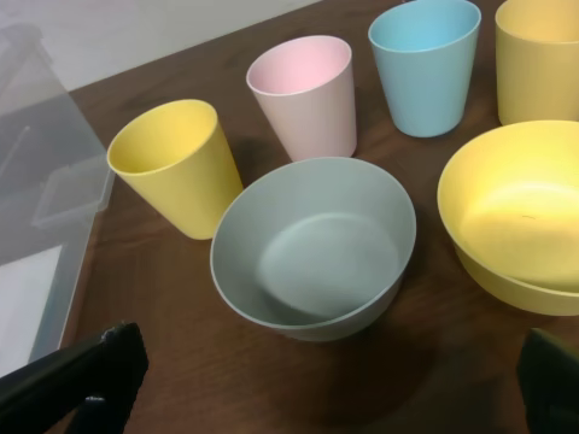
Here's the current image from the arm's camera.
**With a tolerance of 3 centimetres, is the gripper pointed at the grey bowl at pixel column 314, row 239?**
No

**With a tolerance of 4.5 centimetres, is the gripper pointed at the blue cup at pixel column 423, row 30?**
No

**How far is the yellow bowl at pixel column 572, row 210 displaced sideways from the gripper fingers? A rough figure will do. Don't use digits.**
Fifteen centimetres to the right

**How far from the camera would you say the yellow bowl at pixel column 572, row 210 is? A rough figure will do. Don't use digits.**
Twenty-four centimetres

